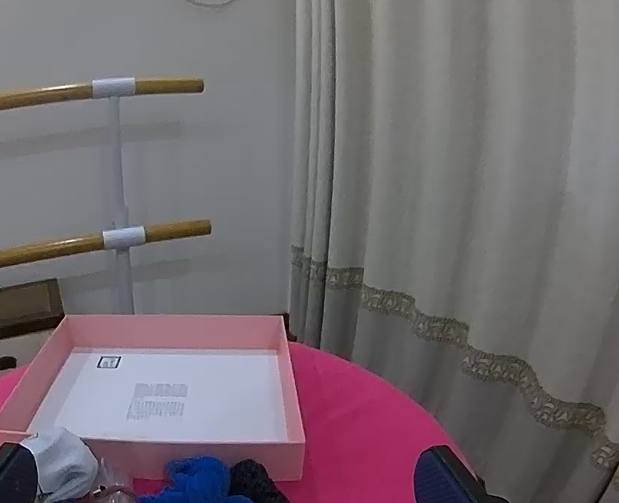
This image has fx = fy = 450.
Question: I need to know which of the point at 294,199 and the point at 188,363 is farther from the camera. Format: JSON
Answer: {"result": "point at 294,199"}

Question: I need to know which of the point at 218,41 and the point at 549,168 is farther from the camera. Format: JSON
Answer: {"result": "point at 218,41"}

Question: Compute the depth of the point at 1,200 in camera coordinates. (Unit: metres) Format: JSON
Answer: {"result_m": 1.34}

Question: Distance of the point at 462,308 from the lens, in metres? Format: JSON
Answer: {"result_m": 1.28}

Question: Distance, the point at 476,264 to the point at 294,199, in metres? Format: JSON
Answer: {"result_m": 0.91}

Question: Find the real distance, not the image one, between the point at 462,308 and the point at 1,200. (Unit: metres) Format: JSON
Answer: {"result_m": 1.59}

